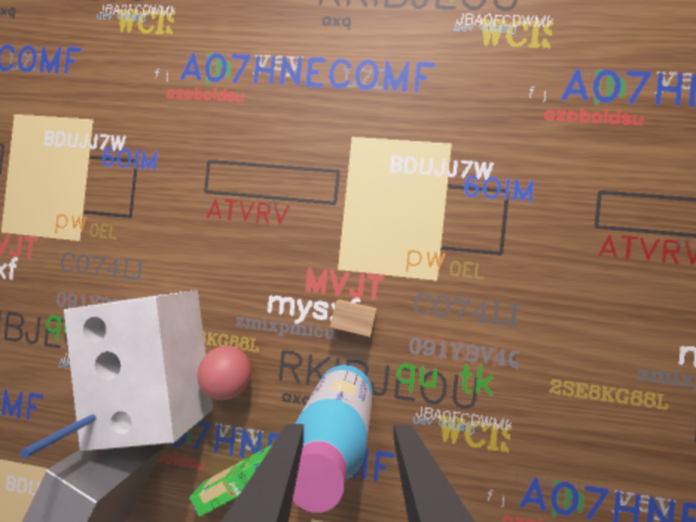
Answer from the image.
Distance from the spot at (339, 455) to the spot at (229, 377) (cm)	12.6
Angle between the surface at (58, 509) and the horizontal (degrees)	0
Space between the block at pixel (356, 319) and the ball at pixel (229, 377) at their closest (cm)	7.5
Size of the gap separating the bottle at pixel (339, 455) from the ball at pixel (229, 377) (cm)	5.5
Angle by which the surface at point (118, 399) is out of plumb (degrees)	90
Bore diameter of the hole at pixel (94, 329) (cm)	2.0
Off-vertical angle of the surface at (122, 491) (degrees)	0
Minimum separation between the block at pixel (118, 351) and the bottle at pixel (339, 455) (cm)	9.6
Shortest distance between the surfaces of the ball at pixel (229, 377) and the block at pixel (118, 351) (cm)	0.5
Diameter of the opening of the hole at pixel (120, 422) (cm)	1.7
